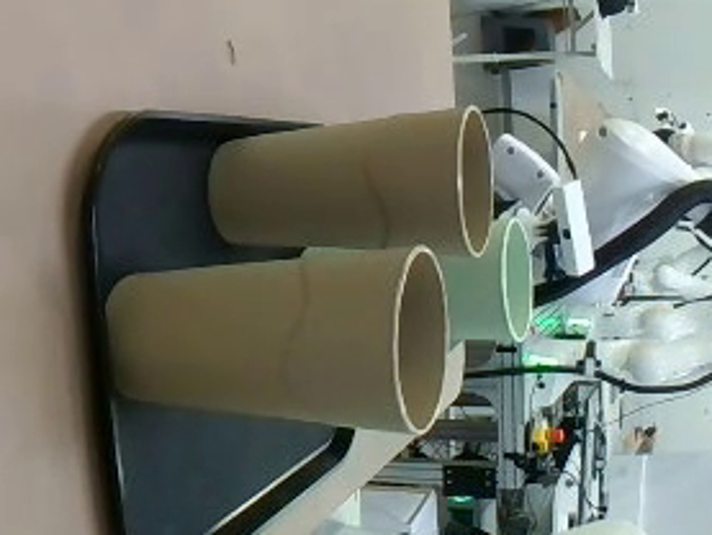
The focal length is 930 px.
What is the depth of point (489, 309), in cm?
59.9
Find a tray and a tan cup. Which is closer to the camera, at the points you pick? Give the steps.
Tray: pixel (196, 477), depth ≈ 54.3 cm
Tan cup: pixel (391, 181), depth ≈ 48.4 cm
Comparison: 48.4 < 54.3
Closer: tan cup
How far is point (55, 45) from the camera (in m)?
0.402
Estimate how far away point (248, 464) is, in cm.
61.2
